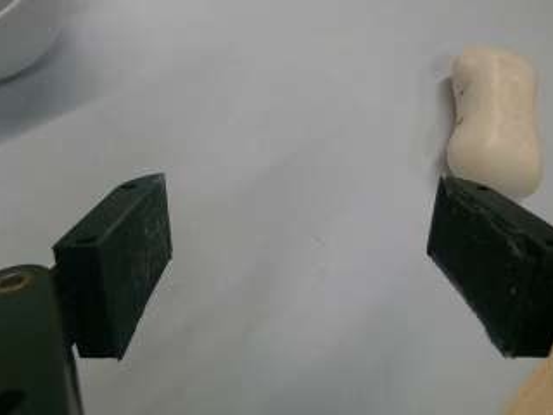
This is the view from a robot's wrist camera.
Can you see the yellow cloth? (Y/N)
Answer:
N
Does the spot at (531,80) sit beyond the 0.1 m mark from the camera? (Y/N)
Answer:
Y
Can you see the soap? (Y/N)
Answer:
Y
